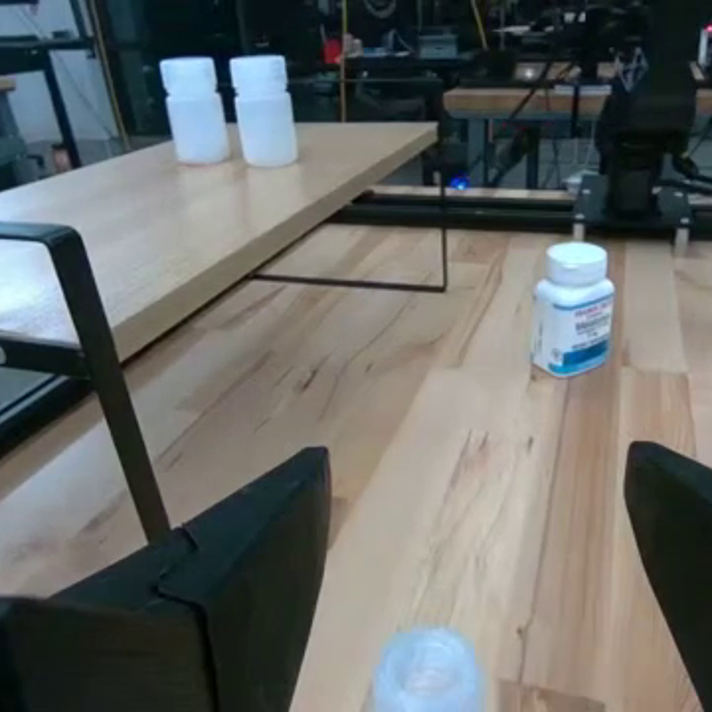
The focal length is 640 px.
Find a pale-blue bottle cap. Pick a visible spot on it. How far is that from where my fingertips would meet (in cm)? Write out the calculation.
Where the fingertips would meet: at (477, 474), depth ≈ 11.0 cm
Pale-blue bottle cap: at (428, 671), depth ≈ 18.7 cm
Forward = object depth - fingertip depth = 18.7 - 11.0 = 7.7 cm
Right of the fingertips ≈ -0.7 cm
Down from the fingertips ≈ 7.1 cm
Total distance = √(forward² + right² + down²) = √(7.7² + (-0.7)² + 7.1²) = 10.5 cm
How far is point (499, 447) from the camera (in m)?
0.378
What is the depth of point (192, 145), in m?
0.403
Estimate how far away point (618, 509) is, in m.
0.329
